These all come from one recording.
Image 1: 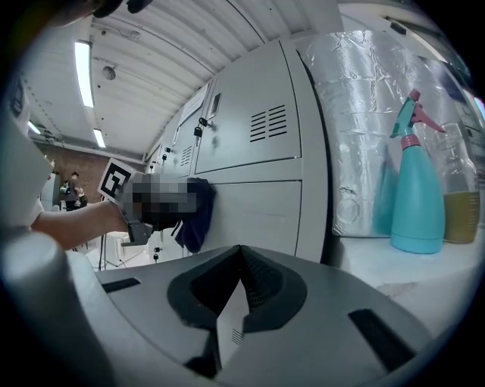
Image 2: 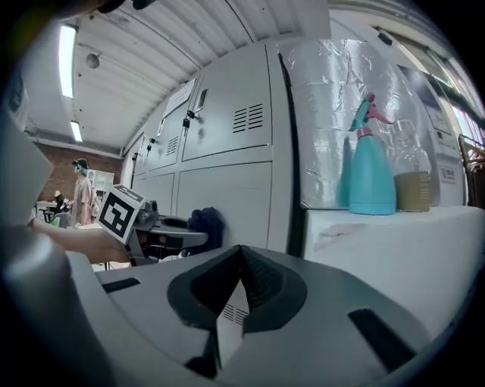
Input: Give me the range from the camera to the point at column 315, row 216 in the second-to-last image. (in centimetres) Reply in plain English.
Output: In camera coordinates, the point at column 315, row 216 in the second-to-last image has a depth of 12.2 cm.
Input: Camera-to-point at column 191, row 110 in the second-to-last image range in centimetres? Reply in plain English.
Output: From the lens, the point at column 191, row 110 in the second-to-last image is about 42.1 cm away.
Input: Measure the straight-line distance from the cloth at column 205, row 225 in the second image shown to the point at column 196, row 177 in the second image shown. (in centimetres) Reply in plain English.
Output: The 3D distance between the cloth at column 205, row 225 in the second image shown and the point at column 196, row 177 in the second image shown comes to 12.8 cm.
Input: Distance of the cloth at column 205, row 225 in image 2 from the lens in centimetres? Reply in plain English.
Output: The distance between the lens and the cloth at column 205, row 225 in image 2 is 20.4 cm.
